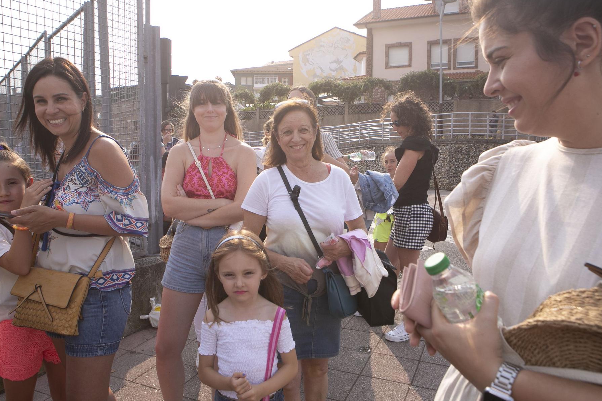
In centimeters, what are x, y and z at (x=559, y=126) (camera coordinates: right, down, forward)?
(64, -18, 107)

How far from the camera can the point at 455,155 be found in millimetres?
20332

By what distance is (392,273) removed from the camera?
2.59m

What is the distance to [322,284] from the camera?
2558 mm

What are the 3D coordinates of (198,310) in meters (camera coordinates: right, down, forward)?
(-0.76, 0.81, 3.21)

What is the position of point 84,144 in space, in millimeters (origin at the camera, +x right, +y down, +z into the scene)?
(-1116, -291, 2228)

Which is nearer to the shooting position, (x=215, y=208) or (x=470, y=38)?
(x=470, y=38)

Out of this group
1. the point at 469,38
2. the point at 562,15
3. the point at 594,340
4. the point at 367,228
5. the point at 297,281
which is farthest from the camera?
the point at 367,228

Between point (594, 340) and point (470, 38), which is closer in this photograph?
point (594, 340)

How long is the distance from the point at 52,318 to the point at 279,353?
1.13m

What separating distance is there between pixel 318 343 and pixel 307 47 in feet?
163

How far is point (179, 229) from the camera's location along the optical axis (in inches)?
118

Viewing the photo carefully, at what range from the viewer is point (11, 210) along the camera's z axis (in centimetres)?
236

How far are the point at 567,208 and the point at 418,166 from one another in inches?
130

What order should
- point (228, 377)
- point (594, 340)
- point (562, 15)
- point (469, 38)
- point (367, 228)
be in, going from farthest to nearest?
point (367, 228) > point (228, 377) > point (469, 38) > point (562, 15) > point (594, 340)

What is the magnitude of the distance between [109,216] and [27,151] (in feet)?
7.12

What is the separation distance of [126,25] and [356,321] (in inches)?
150

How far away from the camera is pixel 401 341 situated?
4.11 m

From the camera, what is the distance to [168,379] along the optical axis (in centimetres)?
276

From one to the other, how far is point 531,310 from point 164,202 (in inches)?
97.1

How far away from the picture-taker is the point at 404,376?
350cm

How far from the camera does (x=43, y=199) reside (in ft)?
7.67

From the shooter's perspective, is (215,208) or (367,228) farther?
(367,228)
